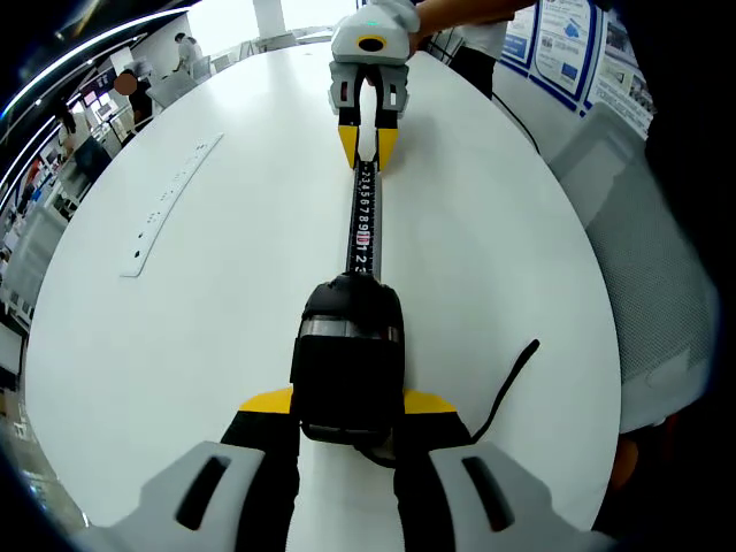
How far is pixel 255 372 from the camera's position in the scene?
160 millimetres

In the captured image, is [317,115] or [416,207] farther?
[317,115]

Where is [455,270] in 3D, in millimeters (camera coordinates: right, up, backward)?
(84, 10, -195)

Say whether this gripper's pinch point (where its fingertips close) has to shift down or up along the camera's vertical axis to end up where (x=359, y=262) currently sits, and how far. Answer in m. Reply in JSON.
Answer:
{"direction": "up", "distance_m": 0.074}

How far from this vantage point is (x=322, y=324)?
8.7 centimetres

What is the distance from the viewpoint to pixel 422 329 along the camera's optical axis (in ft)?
0.567

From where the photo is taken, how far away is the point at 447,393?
0.150m

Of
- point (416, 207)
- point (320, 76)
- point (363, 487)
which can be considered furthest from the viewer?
point (320, 76)

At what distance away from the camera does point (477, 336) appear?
16.8cm

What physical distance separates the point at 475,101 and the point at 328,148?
41.8cm

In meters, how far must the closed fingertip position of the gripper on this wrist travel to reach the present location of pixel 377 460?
0.061

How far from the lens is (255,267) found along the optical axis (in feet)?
0.659

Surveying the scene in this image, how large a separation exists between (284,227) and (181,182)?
0.233 metres

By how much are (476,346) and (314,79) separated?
0.696 meters

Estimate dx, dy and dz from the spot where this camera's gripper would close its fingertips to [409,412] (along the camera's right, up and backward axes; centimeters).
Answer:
(1.7, 0.7, 3.1)

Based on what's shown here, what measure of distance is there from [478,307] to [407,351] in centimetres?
7.1

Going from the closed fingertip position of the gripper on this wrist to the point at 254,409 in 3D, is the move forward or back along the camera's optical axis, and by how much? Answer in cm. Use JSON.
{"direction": "back", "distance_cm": 3.4}

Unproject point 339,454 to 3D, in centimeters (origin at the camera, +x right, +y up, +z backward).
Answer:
(-1.2, -11.6, -13.3)

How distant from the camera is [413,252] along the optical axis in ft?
0.669

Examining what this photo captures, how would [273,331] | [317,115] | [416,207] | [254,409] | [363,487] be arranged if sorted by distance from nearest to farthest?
1. [254,409]
2. [363,487]
3. [273,331]
4. [416,207]
5. [317,115]

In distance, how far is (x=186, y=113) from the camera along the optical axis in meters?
0.481

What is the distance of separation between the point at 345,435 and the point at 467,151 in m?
0.357

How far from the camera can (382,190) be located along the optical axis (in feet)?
0.788

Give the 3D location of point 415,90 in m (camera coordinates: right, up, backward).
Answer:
(0.133, 0.438, -0.413)

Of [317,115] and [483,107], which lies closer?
[317,115]

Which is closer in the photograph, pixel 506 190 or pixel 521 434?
pixel 521 434

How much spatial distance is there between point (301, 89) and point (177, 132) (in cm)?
33.5
